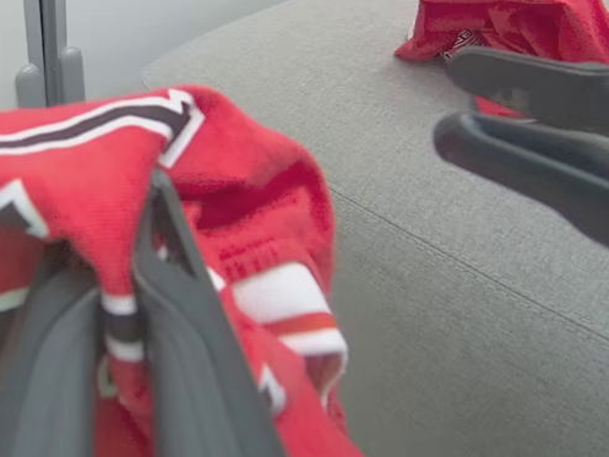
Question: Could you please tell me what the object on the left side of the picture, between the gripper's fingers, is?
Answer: It is a piece of red fabric with black and white trim, which looks like a garment.

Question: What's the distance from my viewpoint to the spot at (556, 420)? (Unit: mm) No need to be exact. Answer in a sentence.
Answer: The camera sees the spot at (556, 420) at a depth of 425 millimeters.

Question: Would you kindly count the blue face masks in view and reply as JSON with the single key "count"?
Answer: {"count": 0}

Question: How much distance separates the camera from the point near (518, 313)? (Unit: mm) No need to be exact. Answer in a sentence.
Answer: The point near (518, 313) appears at a camera distance of 428 millimeters.

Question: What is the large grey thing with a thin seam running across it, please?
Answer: It is a surface covered in grey fabric, on which red cloth is lying.

